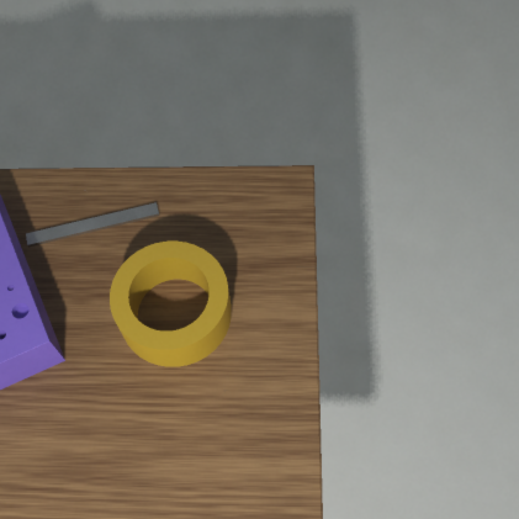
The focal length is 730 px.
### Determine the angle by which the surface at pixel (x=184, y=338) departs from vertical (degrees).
approx. 89 deg

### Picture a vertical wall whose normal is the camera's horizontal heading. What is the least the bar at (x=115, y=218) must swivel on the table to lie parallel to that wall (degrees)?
approx. 15 deg

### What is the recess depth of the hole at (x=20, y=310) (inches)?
approx. 0.3 inches

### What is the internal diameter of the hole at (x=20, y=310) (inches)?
approx. 0.6 inches

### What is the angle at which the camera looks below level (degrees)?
approx. 63 deg

